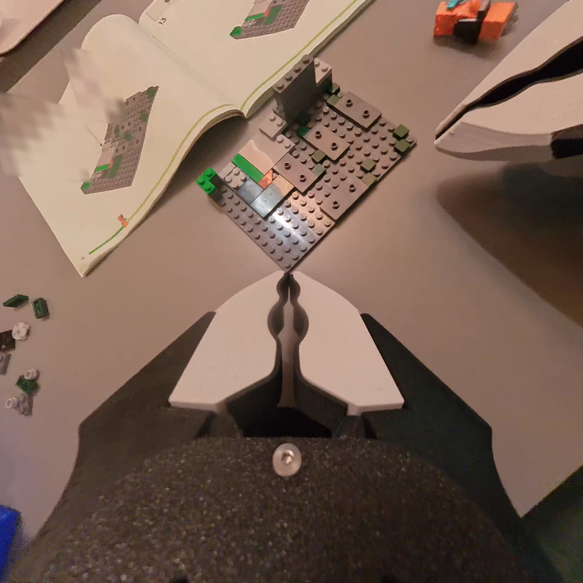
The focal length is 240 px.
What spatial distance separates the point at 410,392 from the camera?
0.067m

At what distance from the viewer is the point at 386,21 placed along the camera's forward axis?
19.4 cm

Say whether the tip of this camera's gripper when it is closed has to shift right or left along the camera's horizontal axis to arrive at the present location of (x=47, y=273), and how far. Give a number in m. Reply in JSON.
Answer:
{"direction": "left", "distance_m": 0.212}

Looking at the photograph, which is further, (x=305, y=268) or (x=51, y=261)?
(x=51, y=261)

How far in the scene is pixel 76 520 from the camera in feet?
0.143

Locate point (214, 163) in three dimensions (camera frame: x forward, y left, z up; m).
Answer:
(0.201, 0.064, 0.106)

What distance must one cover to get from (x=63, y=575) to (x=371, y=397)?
2.50 inches

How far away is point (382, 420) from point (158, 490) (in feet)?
0.162

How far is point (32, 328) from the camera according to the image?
8.10 inches

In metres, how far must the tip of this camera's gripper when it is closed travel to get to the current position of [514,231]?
0.140

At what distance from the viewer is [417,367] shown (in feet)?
0.244

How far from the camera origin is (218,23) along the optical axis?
22.4 cm

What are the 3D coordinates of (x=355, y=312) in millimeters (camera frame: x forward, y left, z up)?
(96, -25, -8)

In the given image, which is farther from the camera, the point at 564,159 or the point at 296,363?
the point at 564,159

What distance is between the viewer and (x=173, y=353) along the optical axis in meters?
0.077

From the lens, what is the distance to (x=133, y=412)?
0.199ft

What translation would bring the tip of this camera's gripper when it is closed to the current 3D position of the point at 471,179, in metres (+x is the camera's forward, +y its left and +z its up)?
(0.016, -0.119, 0.064)

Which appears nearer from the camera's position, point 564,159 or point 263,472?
point 263,472

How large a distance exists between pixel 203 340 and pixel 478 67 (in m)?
0.254

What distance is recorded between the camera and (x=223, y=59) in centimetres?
21.4

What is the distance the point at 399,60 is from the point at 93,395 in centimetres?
34.2

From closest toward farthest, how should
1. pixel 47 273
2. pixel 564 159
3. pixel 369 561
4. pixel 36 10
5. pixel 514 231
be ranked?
pixel 369 561
pixel 564 159
pixel 514 231
pixel 47 273
pixel 36 10

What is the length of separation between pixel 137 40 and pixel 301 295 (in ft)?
0.954

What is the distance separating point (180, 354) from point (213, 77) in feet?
0.816

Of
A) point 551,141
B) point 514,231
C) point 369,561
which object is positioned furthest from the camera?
point 514,231

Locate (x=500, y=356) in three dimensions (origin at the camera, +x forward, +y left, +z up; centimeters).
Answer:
(13.9, -11.9, -3.7)

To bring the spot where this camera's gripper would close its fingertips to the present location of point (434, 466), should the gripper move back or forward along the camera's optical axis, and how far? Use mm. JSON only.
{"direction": "back", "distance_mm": 91}
